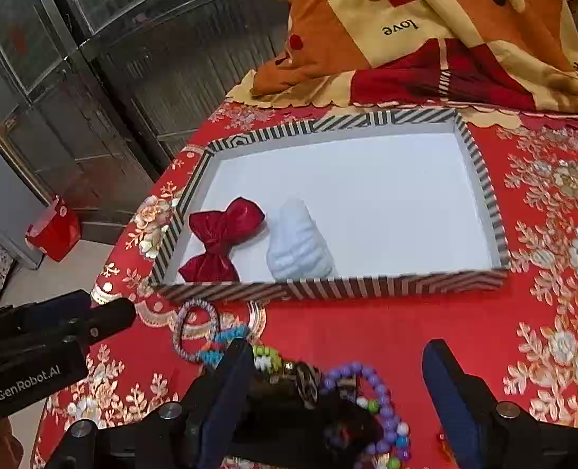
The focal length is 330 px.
the spot at pixel (311, 438)/the spot at pixel (179, 116) farther from lens: the spot at pixel (179, 116)
the spot at pixel (82, 219) camera distance: 214.3 centimeters
the spot at pixel (142, 435) distance from lens: 6.4 centimeters
the spot at pixel (438, 36) depth (from camera): 40.5 centimeters
the spot at pixel (118, 423) range from camera: 25.9 centimeters
the spot at pixel (209, 226) z distance from camera: 34.0 centimeters
est. distance the spot at pixel (142, 435) to the spot at pixel (179, 116): 115.1 centimeters
